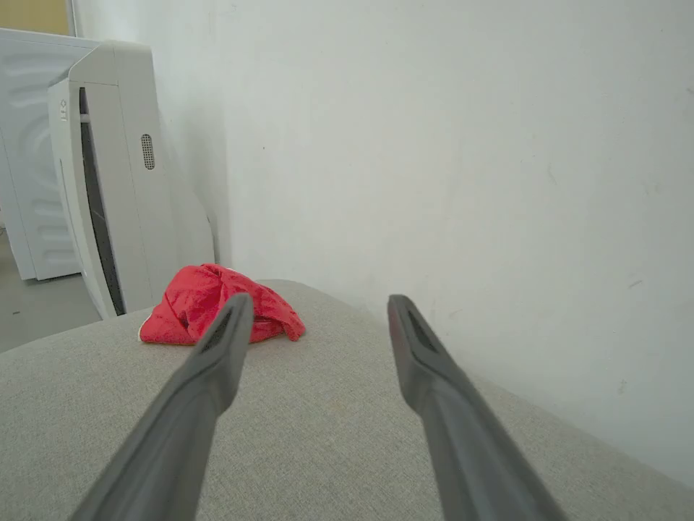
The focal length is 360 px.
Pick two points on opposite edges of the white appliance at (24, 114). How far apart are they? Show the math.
Physical span ~ 80.7 cm
Opposite edges: (13, 255), (32, 32)
Span in the image = sqrt((32 - 13)**2 + (255 - 32)**2) = 224 px
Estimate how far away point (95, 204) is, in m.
0.888
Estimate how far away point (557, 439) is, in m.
0.314
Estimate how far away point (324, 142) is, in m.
0.719
